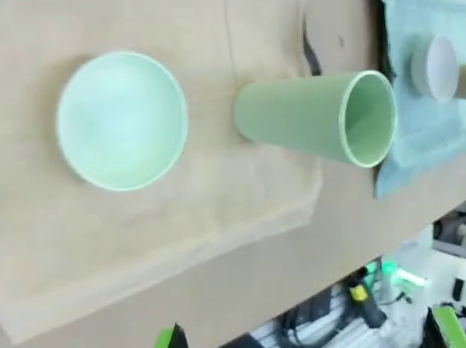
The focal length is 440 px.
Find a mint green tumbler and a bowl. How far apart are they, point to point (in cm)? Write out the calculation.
Mint green tumbler: pixel (336, 117), depth ≈ 36.3 cm
Bowl: pixel (122, 121), depth ≈ 37.9 cm
Gap across the image ≈ 18.7 cm
Depth gap = 37.9 - 36.3 = 1.6 cm
Straight-line distance = sqrt(gap across the image^2 + depth gap^2) = sqrt(18.7^2 + 1.6^2) = 18.8 cm
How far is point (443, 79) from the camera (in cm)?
72.4
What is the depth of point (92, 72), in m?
0.35
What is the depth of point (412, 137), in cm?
73.9
